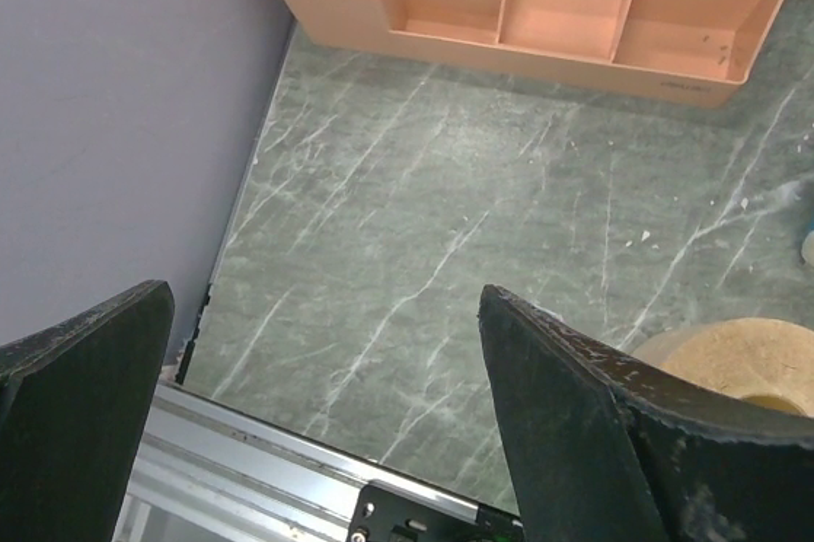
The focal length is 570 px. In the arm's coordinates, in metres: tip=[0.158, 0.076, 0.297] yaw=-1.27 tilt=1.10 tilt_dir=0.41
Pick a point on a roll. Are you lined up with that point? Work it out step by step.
Roll: at (753, 360)
Where the gripper would land if lowered straight down: (440, 334)
Gap right in the picture ≈ 0.162 m
Gap up in the picture ≈ -0.018 m
Picture right, in the arm's axes = (cos(yaw), sin(yaw)) = (cos(-1.27), sin(-1.27)) = (0.296, -0.955)
Picture up, in the arm's axes = (-sin(yaw), cos(yaw)) = (0.955, 0.296)
Move = gap right × picture right + gap up × picture up = 0.162 × (0.296, -0.955) + (-0.018) × (0.955, 0.296) = (0.031, -0.160) m
Target = tip + move = (0.158, 0.076) + (0.031, -0.160) = (0.189, -0.084) m
Distance to move = √(0.031² + (-0.160)²) = 0.163 m
Lined up (within 0.02 m)? 0.163 ≥ 0.02, so no
